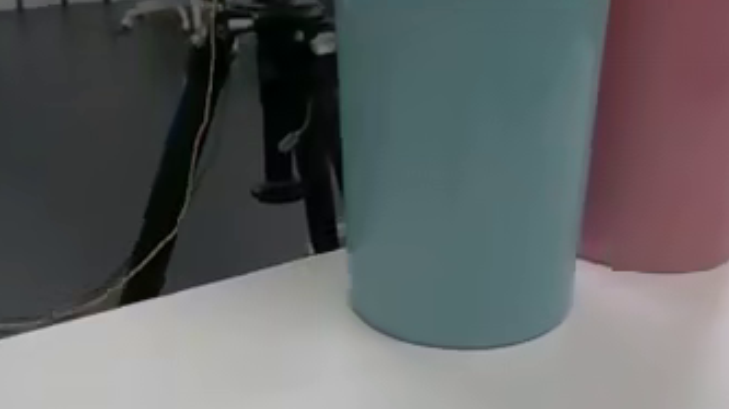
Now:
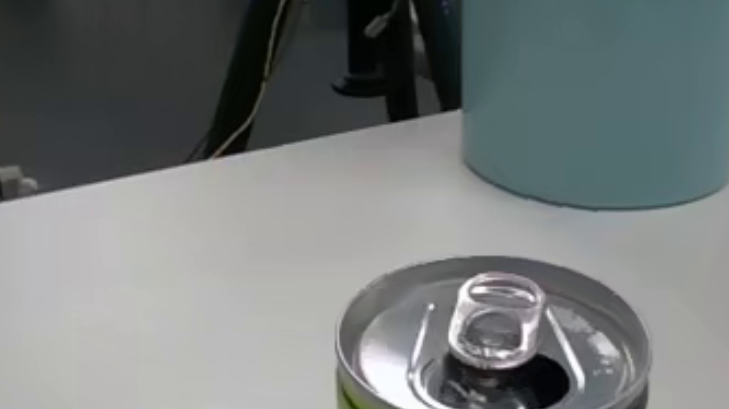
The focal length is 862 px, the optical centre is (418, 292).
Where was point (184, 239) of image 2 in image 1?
[113, 387]
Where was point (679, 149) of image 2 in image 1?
[516, 302]
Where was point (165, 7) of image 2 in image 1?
[96, 64]
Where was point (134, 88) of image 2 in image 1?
[65, 148]
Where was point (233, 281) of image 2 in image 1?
out of view
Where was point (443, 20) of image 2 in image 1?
hidden
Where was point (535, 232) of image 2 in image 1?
[400, 373]
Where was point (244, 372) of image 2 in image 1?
out of view
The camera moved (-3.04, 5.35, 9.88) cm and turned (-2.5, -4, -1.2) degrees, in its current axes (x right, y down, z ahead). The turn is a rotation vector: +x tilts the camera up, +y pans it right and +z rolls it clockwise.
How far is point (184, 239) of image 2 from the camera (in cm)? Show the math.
Match in image 1: (113, 387)
Lens distortion: small
Without the rotation = (113, 387) rotated by (2.5, 4, 1.2) degrees = (179, 342)
Shift in y = 342 - 239 = 103 px
Pixels from centre = 342 - 292 = 50 px
Depth = (focal length * move down - pixels from centre * move ahead) / shift = (862 * 5.35 - 50 * 9.88) / 103 = (4611.7 - 494) / 103 = 4117.7 / 103 = 40.0 cm
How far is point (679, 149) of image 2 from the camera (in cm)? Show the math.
Match in image 1: (516, 302)
Lens distortion: small
Without the rotation = (516, 302) rotated by (2.5, 4, 1.2) degrees = (578, 267)
Shift in y = 267 - 149 = 118 px
Pixels from centre = 267 - 292 = -25 px
Depth = (focal length * move down - pixels from centre * move ahead) / shift = (862 * 5.35 - (-25) * 9.88) / 118 = (4611.7 - (-247)) / 118 = 4858.7 / 118 = 41.2 cm
